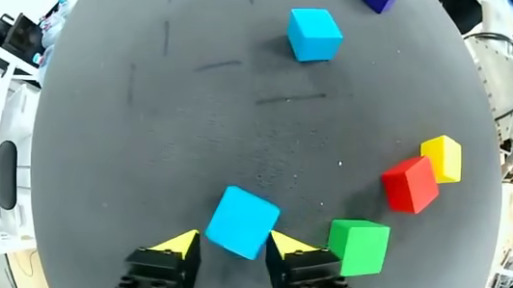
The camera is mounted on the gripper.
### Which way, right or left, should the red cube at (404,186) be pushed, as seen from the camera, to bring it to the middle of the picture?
Left.

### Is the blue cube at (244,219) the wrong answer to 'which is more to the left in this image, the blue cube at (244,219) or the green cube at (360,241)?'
No.

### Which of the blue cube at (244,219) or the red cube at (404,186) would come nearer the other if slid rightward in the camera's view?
The blue cube.

